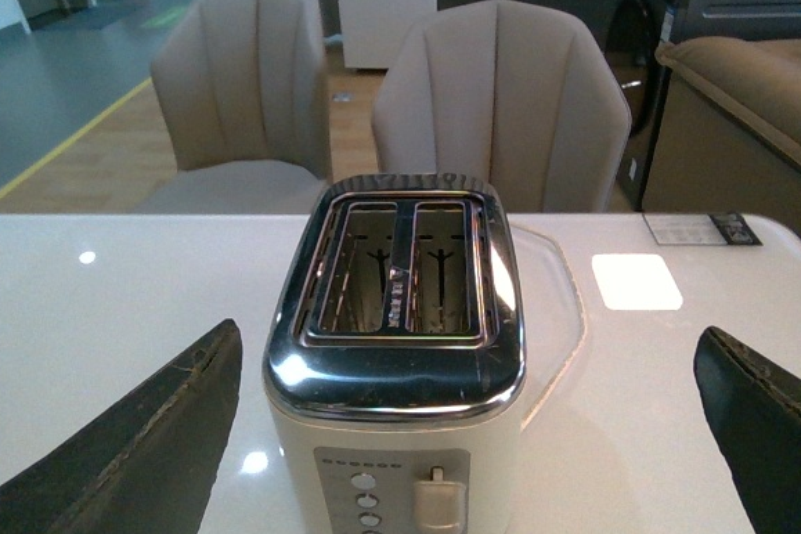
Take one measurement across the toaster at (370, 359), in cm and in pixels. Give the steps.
True span ≈ 14.3 cm
Edges: (263, 359), (525, 359)
Span in pixels = 525 − 263 = 262 px
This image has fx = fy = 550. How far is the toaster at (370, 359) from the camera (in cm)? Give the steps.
Distance from the camera = focal length × true span ÷ span in pixels = 550 × 14.3 ÷ 262 = 30.0 cm
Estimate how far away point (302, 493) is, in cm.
32.1
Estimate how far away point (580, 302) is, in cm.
61.3
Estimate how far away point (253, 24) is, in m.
1.354
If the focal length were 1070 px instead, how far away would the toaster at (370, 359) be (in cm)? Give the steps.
Distance from the camera = focal length × true span ÷ span in pixels = 1070 × 14.3 ÷ 262 = 58.4 cm
